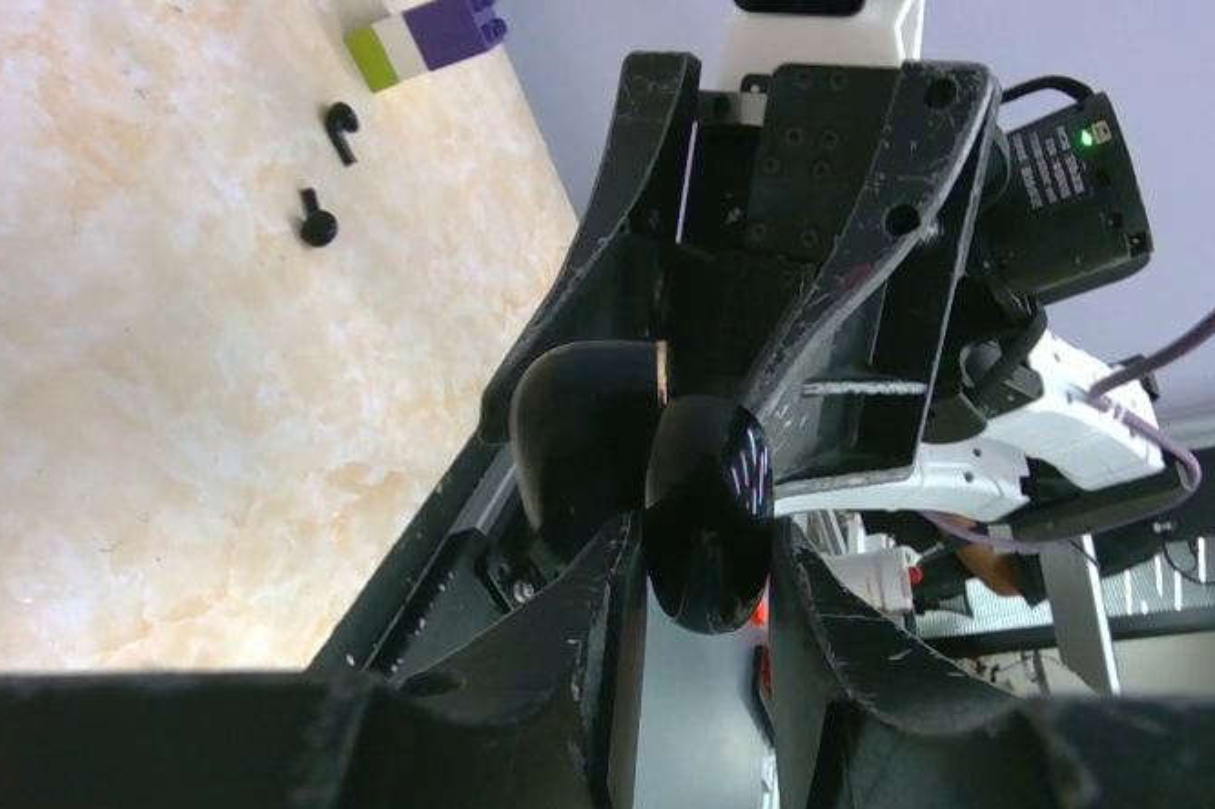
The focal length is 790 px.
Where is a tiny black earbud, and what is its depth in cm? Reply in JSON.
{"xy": [339, 117], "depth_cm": 40.9}
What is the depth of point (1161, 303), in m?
0.724
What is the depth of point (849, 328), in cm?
19.2
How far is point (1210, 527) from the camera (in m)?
0.901
